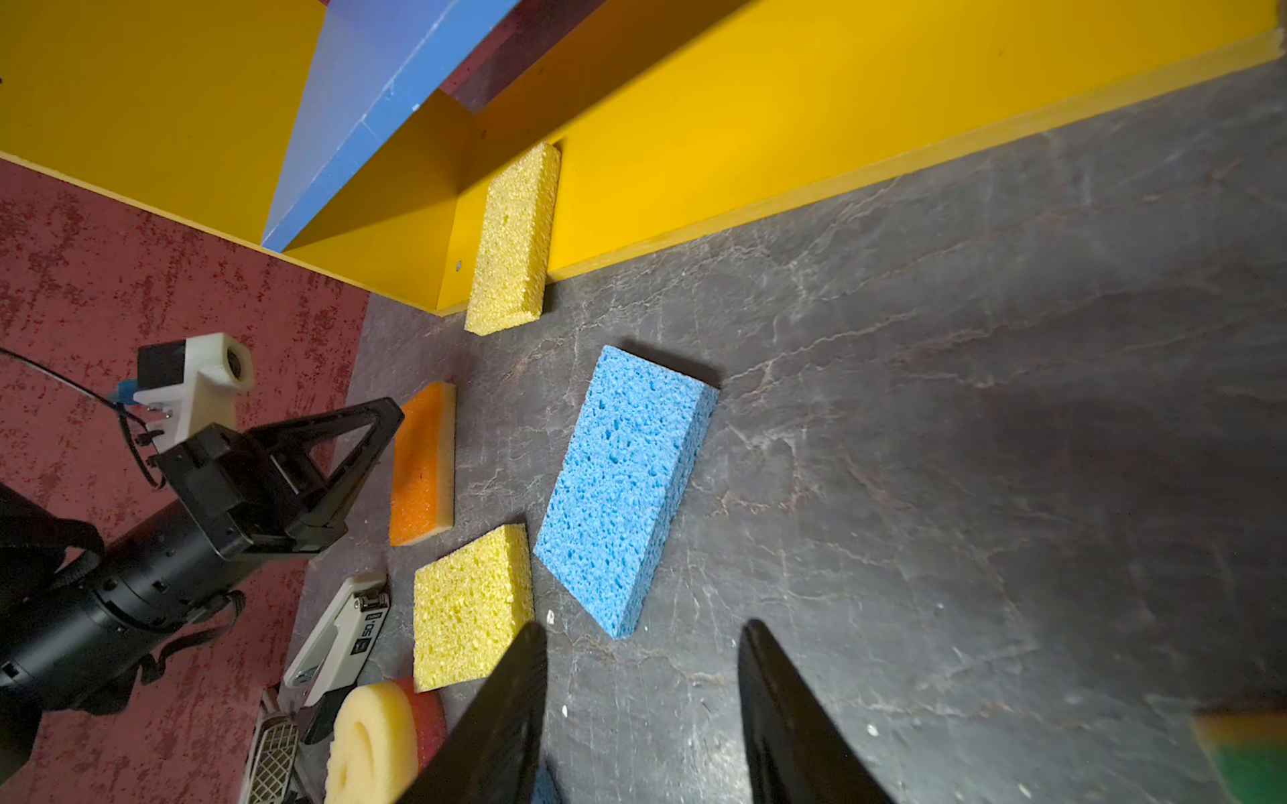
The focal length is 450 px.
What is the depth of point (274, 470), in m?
0.26
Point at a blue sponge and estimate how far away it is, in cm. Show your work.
Pixel: (645, 411)
Edges: (578, 600), (662, 367)
Size in the image = sqrt((662 - 578)**2 + (600 - 367)**2) = 248 px
True size ~ 11.9 cm
Distance from the camera = focal length * true size / size in the image = 450 * 11.9 / 248 = 21.6 cm
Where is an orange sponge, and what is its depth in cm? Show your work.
Pixel: (426, 433)
Edges: (421, 539), (423, 389)
Size in the image = sqrt((423 - 421)**2 + (539 - 389)**2) = 150 px
True size ~ 11.6 cm
Distance from the camera = focal length * true size / size in the image = 450 * 11.6 / 150 = 34.8 cm
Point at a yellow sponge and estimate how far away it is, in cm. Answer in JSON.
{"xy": [476, 587], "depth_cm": 28.7}
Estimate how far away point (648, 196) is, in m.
0.26
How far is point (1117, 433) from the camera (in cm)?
12.7
